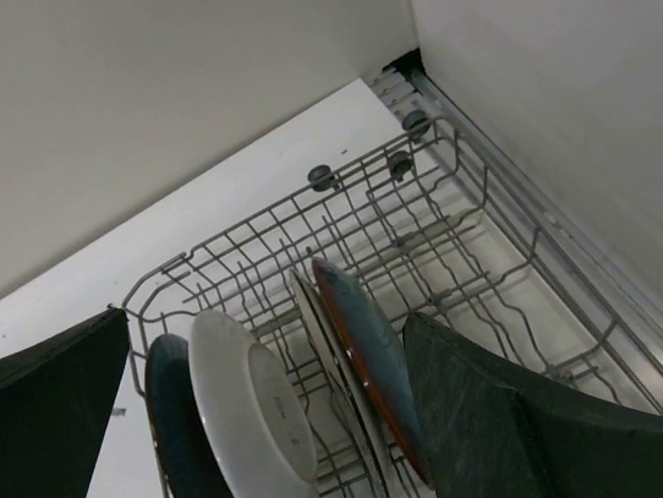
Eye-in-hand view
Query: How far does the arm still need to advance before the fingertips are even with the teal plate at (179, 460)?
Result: 2.0 cm
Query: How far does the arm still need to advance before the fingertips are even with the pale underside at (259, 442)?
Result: 4.1 cm
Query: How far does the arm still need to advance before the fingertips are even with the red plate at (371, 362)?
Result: 7.7 cm
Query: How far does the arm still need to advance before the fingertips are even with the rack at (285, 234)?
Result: 32.6 cm
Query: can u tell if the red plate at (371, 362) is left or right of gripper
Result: right
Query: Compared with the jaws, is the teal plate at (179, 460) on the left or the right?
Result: left
